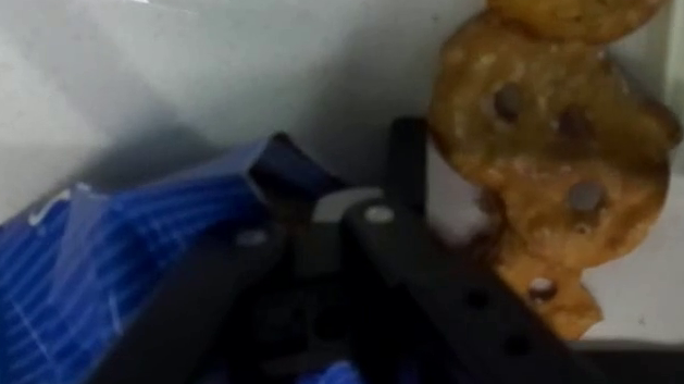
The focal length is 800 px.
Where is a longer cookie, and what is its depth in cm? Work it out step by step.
Location: (537, 108)
Endpoints: (435, 85), (666, 155)
Apparent size = sqrt((666 - 435)**2 + (155 - 85)**2) = 241 px
True size ~ 5.1 cm
Depth = focal length * true size / apparent size = 800 * 5.1 / 241 = 16.9 cm
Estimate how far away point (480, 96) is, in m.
0.158
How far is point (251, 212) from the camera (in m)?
0.127
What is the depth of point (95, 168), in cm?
16.1
